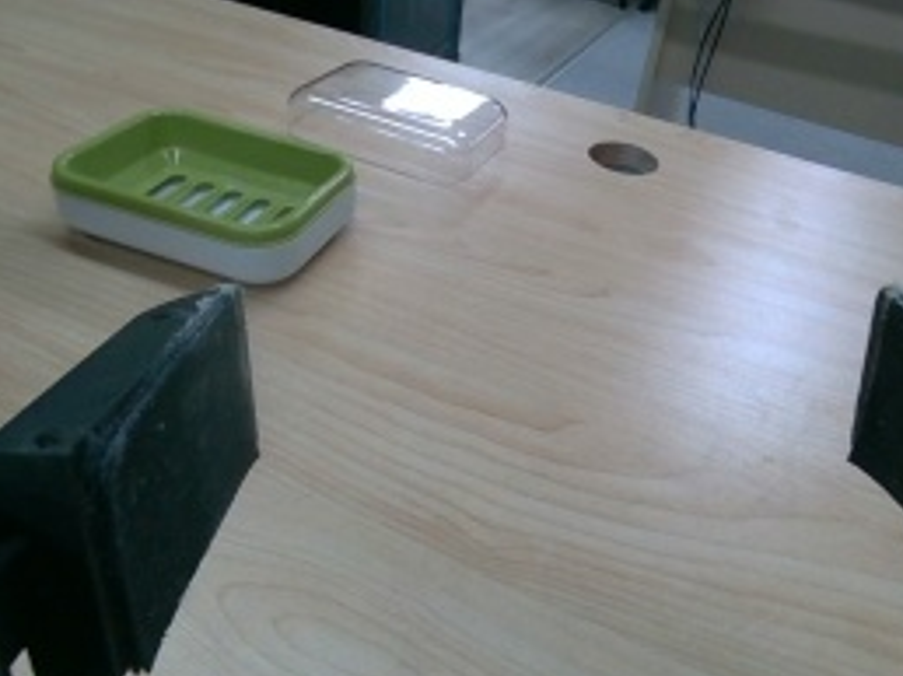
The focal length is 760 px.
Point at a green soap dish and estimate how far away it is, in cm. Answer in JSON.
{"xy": [201, 169], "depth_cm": 41.5}
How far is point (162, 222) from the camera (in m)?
0.344
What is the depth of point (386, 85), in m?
0.507
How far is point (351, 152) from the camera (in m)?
0.488
